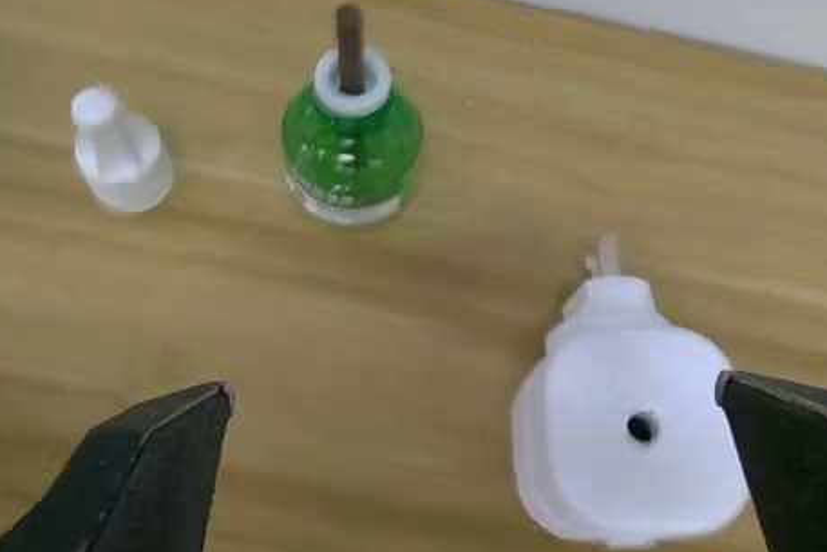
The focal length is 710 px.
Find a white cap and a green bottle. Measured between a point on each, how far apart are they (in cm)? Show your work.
White cap: pixel (122, 160), depth ~ 20.9 cm
Green bottle: pixel (351, 129), depth ~ 19.9 cm
Difference in the image plane ~ 7.0 cm
Depth difference = 20.9 - 19.9 = 1.0 cm
Distance = sqrt(difference in the image plane**2 + depth difference**2) = sqrt(7.0**2 + 1.0**2) = 7.1 cm
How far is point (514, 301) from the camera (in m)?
0.226
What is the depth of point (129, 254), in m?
0.223
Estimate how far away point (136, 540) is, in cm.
6.8
